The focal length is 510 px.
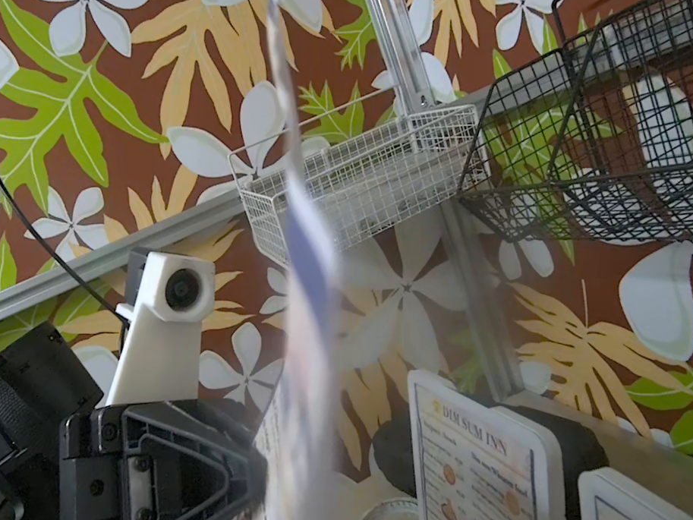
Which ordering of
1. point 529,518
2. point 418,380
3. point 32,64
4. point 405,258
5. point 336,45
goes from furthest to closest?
point 405,258
point 336,45
point 32,64
point 418,380
point 529,518

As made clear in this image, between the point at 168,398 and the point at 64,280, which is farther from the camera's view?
the point at 64,280

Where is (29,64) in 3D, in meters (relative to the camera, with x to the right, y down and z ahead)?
(-0.386, -0.220, 0.583)

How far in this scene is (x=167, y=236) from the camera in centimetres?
63.2

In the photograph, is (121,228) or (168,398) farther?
(121,228)

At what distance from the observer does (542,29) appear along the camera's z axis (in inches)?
21.83

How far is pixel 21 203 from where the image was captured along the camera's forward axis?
58.3 cm

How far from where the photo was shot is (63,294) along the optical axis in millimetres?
602

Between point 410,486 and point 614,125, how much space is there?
1.363 feet

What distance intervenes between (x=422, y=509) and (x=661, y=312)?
12.13 inches

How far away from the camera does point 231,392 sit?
2.286ft

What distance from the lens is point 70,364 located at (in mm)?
288

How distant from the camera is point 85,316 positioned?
0.62 m

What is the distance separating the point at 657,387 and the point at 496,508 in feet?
1.12

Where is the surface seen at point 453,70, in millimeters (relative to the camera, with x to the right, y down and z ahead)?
(129, -222, 698)

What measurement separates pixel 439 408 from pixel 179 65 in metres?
0.51

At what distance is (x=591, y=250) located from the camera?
61.8 centimetres
